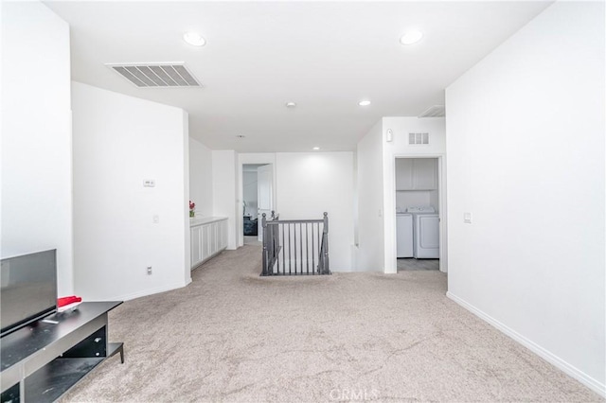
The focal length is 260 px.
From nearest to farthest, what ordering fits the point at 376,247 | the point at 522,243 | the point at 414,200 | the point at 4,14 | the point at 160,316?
the point at 4,14, the point at 522,243, the point at 160,316, the point at 376,247, the point at 414,200

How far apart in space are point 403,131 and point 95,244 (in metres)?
4.45

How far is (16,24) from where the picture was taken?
160cm

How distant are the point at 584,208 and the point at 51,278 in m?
3.32

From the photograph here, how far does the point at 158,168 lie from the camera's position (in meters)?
3.48

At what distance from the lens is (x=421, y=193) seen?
5.77m

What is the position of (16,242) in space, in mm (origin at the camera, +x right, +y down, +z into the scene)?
(-1771, 255, 1596)

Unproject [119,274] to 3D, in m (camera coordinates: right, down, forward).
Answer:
(-2.25, 0.90, 3.16)

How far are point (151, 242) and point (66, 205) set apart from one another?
166 cm

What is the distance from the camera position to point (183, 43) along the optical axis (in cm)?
215

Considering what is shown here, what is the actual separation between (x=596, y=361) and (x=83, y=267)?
444cm

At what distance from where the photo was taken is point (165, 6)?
174 centimetres

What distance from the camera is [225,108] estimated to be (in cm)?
360

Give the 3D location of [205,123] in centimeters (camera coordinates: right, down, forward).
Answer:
(-163, -131, 434)

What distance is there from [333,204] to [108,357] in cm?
575

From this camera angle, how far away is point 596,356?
1.55m

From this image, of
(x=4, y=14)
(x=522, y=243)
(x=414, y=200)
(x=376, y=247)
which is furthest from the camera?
(x=414, y=200)

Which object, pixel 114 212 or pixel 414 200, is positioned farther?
pixel 414 200

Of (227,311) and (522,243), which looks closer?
(522,243)

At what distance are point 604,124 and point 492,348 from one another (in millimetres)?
1693

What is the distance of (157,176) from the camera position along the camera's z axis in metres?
3.47

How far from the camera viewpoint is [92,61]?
2393 mm

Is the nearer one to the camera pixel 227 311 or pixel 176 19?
pixel 176 19
